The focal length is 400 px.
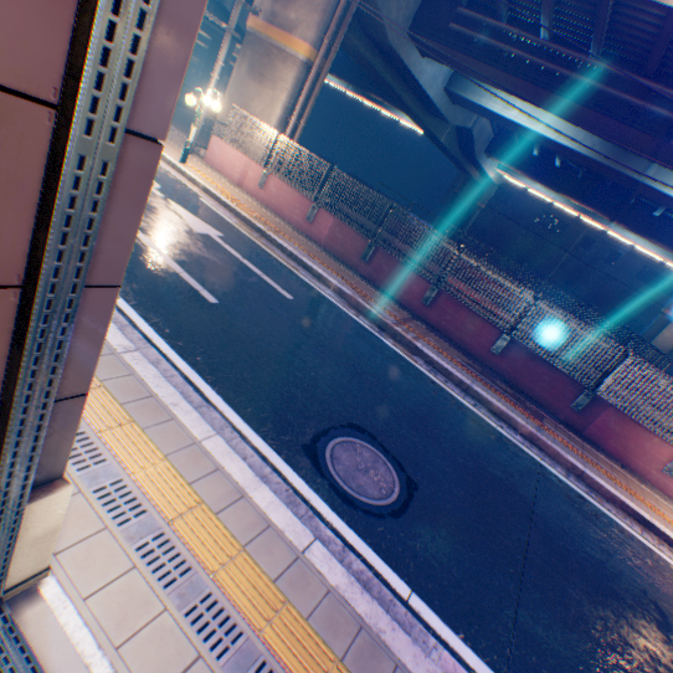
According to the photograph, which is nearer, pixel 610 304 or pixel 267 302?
pixel 267 302

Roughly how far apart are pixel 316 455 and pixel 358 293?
6.45 metres

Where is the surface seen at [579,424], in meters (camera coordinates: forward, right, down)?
(9.62, 5.98, 2.16)

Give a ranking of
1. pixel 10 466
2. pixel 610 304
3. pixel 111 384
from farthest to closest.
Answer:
pixel 610 304 > pixel 111 384 > pixel 10 466

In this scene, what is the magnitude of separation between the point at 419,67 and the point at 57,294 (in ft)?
70.2

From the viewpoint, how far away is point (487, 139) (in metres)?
30.0

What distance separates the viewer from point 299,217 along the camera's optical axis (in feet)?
42.7

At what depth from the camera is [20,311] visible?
4.49ft

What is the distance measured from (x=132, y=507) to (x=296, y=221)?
1132cm

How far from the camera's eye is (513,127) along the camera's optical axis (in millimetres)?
19977

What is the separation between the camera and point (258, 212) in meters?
12.8

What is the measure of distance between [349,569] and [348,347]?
15.4 ft

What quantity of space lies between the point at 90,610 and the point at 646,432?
10.9 meters

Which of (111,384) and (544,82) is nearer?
(111,384)

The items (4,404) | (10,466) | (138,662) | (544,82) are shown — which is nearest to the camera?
(4,404)

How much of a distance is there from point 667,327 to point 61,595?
43311mm

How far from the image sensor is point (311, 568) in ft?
10.5

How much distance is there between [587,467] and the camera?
818 centimetres

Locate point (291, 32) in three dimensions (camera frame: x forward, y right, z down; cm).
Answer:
(1404, -156, -1052)

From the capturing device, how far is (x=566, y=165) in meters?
27.4

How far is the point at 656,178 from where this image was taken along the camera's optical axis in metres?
16.9

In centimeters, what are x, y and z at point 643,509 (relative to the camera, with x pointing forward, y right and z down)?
(773, 613, 346)

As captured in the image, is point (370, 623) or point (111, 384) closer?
point (370, 623)
